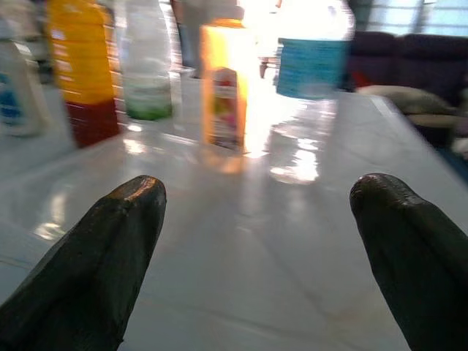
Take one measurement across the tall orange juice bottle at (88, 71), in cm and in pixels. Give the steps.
Physical size: about 6.4 cm
Edge pixels: (55, 75), (111, 69)
Size in pixels = sqrt((111 - 55)^2 + (75 - 69)^2) = 56 px
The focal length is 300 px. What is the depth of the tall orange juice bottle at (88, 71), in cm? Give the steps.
Depth = focal length * physical size / size in pixels = 300 * 6.4 / 56 = 34.3 cm
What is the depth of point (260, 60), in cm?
30.1
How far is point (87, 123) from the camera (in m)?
0.367
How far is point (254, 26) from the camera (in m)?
0.280
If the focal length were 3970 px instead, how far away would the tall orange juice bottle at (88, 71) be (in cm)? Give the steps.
Depth = focal length * physical size / size in pixels = 3970 * 6.4 / 56 = 453.7 cm
